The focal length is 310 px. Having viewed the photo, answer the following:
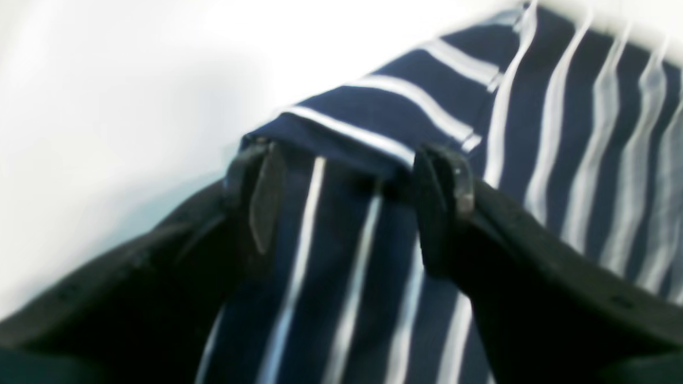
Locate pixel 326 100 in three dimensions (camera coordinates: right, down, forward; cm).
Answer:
(-0.7, -4.0, 13.7)

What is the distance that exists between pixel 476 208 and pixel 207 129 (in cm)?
10.9

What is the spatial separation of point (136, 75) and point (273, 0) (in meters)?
0.07

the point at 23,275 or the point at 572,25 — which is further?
the point at 572,25

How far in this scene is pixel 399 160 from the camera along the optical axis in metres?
0.13

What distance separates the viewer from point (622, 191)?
0.16m

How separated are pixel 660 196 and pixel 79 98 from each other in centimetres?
28.9

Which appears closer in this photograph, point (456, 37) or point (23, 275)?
point (23, 275)

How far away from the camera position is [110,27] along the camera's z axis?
0.13 m

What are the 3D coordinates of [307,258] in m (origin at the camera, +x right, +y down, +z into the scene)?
(-0.013, 0.027, 0.126)

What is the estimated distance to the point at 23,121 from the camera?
0.399ft

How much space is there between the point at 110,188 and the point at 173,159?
25mm

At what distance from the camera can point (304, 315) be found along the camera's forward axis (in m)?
0.12

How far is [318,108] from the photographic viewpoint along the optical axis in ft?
0.44

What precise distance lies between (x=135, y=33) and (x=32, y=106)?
4.8cm

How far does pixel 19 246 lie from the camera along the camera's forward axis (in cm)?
11.5

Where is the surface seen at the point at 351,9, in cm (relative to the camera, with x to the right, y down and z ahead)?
(0.5, -8.8, 15.0)

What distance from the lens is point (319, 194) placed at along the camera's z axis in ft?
0.42

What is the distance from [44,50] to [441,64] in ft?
0.56

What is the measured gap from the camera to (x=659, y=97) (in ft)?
0.57
